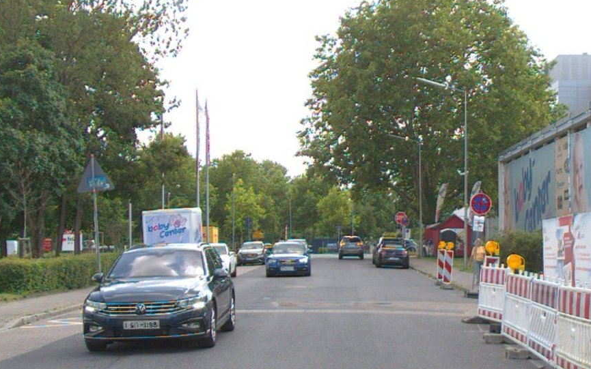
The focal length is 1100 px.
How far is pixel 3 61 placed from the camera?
2153 inches

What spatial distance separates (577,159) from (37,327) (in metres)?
35.9

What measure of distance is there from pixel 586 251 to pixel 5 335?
10.6 metres

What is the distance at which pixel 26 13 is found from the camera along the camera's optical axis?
57429mm

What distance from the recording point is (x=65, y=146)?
178 feet

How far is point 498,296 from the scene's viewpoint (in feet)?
65.9

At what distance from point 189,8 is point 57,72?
384 inches

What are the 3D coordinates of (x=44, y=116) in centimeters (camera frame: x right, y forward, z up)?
(-1260, 5702, 322)

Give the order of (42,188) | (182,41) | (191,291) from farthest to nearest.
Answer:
(182,41)
(42,188)
(191,291)

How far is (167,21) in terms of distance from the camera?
61111 millimetres

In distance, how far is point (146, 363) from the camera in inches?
561

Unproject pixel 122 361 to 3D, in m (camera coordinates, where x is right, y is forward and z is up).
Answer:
(-2.25, 14.55, -2.22)

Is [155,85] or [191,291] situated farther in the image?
[155,85]

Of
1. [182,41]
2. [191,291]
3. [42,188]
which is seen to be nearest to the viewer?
[191,291]

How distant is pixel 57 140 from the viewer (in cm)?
5316

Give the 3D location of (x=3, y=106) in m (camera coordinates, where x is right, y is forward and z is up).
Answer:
(-13.13, 51.26, 3.33)

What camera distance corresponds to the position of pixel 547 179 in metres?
60.7

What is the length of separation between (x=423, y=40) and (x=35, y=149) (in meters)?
36.3

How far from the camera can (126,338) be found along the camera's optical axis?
15.6 meters

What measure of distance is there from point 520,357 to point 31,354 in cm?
710

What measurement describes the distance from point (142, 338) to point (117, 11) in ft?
149
